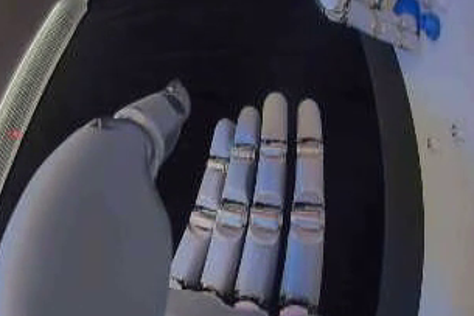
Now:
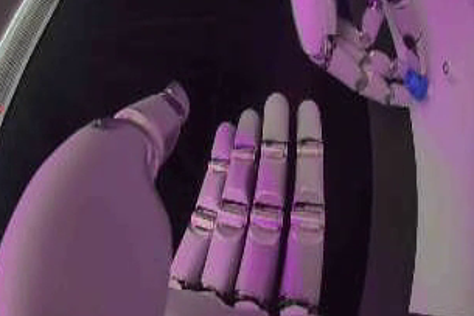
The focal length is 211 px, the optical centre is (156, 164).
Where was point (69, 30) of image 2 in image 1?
[85, 59]
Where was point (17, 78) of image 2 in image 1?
[34, 104]
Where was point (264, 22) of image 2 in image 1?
[277, 54]
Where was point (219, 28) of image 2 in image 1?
[233, 61]
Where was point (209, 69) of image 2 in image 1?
[223, 103]
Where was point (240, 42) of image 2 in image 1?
[253, 75]
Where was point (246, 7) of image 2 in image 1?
[259, 38]
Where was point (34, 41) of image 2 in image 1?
[51, 68]
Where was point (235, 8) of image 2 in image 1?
[248, 40]
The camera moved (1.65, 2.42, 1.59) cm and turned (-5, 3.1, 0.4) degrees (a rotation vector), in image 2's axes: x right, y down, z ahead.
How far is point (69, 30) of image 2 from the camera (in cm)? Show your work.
In image 1: (85, 59)
Lens distortion: too large to triangulate
Estimated depth ≈ 100.4 cm
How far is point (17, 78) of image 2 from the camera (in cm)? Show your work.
In image 1: (34, 104)
Lens distortion: too large to triangulate
Estimated depth ≈ 103.2 cm
